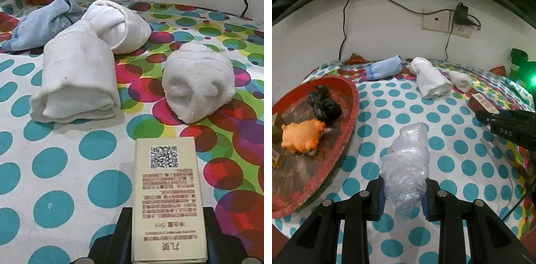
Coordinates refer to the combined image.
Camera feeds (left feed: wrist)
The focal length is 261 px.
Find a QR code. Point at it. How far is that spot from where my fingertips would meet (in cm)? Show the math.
Where the fingertips would meet: at (167, 216), depth ≈ 12.9 cm
QR code: at (164, 157), depth ≈ 11.9 cm
Forward = object depth - fingertip depth = 11.9 - 12.9 = -1.0 cm
Right of the fingertips ≈ -0.2 cm
Down from the fingertips ≈ -3.1 cm
Total distance = √(forward² + right² + down²) = √((-1.0)² + (-0.2)² + (-3.1)²) = 3.3 cm
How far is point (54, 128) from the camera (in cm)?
17.2
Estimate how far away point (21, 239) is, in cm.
12.0
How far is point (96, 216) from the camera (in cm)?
13.1
